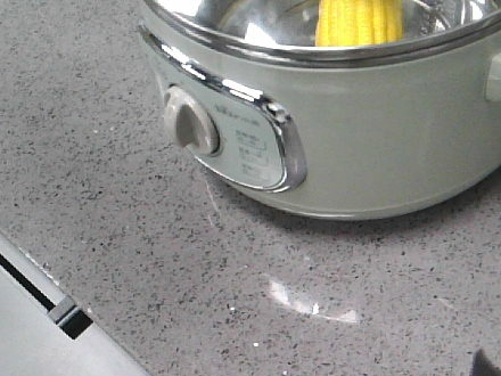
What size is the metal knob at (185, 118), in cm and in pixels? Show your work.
Actual size ≈ 3.7 cm
Edge pixels: (170, 88), (204, 154)
Apparent size = sqrt((204 - 170)^2 + (154 - 88)^2) = 74 px
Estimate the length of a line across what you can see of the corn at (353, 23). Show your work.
Actual size ≈ 5.0 cm
Edge pixels: (318, 23), (402, 23)
Apparent size = 402 - 318 = 84 px
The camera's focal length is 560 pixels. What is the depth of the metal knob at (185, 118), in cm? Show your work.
Distance from the camera = focal length * actual size / apparent size = 560 * 3.7 / 74 = 28.0 cm
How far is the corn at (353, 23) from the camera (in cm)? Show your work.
Distance from the camera = focal length * actual size / apparent size = 560 * 5.0 / 84 = 33.3 cm
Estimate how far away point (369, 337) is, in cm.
31.9
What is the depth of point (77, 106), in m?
0.441
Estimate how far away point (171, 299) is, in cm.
34.4
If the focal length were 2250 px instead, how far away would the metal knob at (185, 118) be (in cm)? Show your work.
Distance from the camera = focal length * actual size / apparent size = 2250 * 3.7 / 74 = 112.5 cm
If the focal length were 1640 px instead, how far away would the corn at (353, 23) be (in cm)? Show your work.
Distance from the camera = focal length * actual size / apparent size = 1640 * 5.0 / 84 = 97.6 cm
